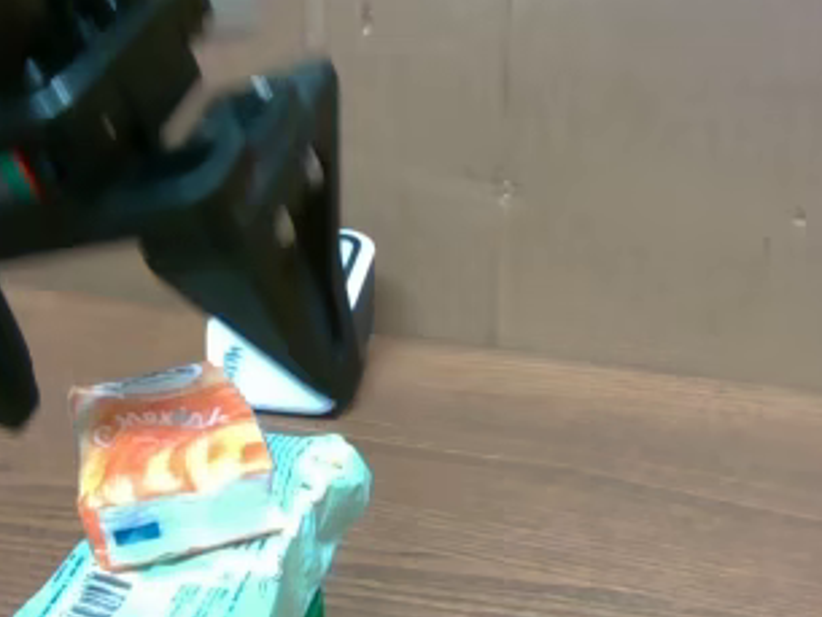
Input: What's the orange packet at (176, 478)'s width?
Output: 5.2cm
